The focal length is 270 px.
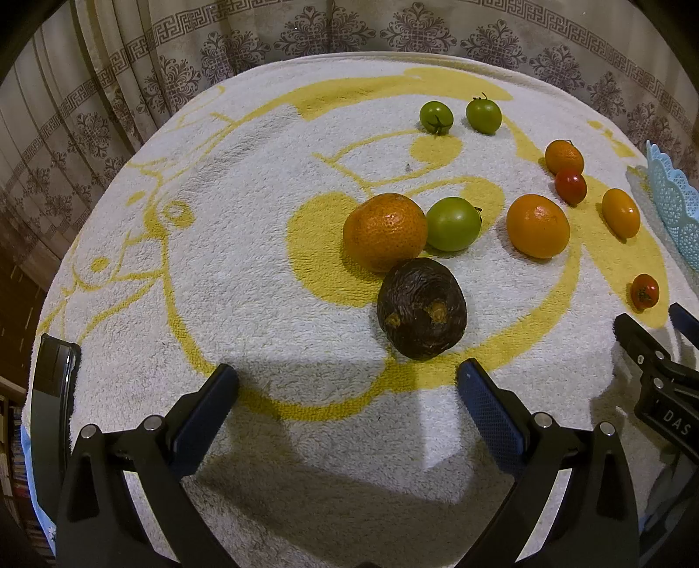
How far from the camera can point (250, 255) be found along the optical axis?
0.459 ft

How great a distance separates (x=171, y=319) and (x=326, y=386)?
0.092 metres

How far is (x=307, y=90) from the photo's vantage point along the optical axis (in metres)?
0.237

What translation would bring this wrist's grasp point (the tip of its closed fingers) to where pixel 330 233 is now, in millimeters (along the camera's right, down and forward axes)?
(-9, -64, 14)

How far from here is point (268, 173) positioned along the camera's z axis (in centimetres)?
17.3

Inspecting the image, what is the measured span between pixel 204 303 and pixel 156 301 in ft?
0.124

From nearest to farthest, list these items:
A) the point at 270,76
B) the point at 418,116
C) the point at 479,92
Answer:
the point at 418,116, the point at 479,92, the point at 270,76

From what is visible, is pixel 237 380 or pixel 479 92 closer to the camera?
pixel 237 380

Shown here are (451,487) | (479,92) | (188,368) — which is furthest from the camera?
(479,92)

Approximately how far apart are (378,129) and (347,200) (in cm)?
9.2

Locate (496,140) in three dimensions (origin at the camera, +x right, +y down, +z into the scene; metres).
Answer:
(0.137, -0.135, 0.191)

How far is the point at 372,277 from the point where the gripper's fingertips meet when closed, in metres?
0.042

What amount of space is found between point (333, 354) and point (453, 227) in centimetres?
8.3

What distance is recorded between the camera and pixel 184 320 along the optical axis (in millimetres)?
124

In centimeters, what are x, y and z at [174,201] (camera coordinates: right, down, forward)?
(-13.1, -6.6, 16.6)

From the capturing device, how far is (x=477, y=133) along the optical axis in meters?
0.195

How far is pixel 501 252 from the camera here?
134mm

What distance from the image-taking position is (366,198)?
15.6 centimetres

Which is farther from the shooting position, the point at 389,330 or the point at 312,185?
the point at 312,185

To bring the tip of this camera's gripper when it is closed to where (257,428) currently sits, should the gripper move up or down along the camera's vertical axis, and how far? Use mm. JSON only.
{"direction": "down", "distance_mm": 25}

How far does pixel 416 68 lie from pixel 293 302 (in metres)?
0.394

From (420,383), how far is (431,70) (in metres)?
0.420

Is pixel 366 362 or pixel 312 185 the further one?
pixel 312 185

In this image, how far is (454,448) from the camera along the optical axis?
9.1 cm

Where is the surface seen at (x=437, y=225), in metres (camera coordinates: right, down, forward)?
(0.045, -0.031, 0.125)

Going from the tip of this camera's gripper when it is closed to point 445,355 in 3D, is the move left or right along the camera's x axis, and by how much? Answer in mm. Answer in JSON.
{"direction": "right", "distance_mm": 44}

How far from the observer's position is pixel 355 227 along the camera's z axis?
11.5 cm
